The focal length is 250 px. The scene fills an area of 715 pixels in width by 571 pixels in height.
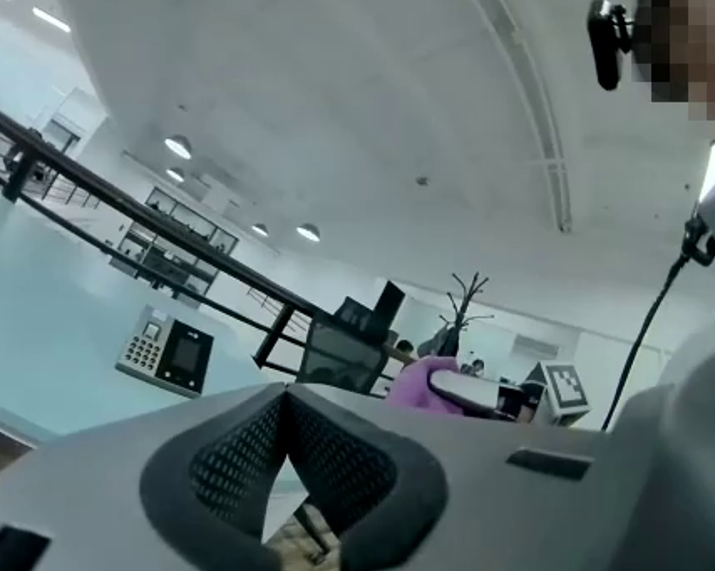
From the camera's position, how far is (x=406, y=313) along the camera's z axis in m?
6.048

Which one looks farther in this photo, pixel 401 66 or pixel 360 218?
pixel 360 218

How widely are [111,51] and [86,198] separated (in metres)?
4.117

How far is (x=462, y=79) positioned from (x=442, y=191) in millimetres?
1868

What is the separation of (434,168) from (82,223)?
7099 mm

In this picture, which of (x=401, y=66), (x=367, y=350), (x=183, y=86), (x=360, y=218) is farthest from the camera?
(x=360, y=218)

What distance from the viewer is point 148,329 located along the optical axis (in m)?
0.355

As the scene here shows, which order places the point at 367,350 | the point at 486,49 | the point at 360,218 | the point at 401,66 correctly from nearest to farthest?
the point at 367,350, the point at 486,49, the point at 401,66, the point at 360,218

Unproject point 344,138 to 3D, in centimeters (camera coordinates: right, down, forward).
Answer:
(-12.3, -226.0, 351.8)

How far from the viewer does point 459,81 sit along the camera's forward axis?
2192mm

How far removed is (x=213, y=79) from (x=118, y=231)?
17.205 feet

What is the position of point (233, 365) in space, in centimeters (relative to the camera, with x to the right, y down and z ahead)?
(-35.1, 24.7, 67.1)

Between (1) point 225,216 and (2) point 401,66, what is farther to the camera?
(1) point 225,216

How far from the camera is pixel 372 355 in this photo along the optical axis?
150.6 centimetres

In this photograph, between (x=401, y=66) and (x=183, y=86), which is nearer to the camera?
(x=401, y=66)

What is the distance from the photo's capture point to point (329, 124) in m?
3.345

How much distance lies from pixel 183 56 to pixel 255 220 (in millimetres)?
4792

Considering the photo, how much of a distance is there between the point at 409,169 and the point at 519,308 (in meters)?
2.570

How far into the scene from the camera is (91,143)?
107.71 inches

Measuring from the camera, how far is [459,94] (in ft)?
7.675

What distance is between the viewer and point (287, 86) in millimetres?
2814

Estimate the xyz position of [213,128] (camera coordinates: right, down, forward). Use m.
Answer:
(-2.789, -3.201, 3.916)

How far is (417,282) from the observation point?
4.573 metres
